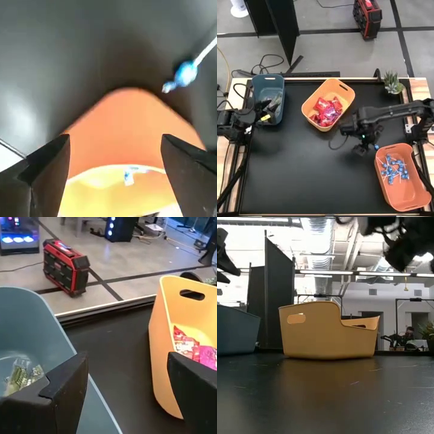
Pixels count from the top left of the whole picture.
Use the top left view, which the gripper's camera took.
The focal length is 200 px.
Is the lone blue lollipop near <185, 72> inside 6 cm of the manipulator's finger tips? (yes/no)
No.
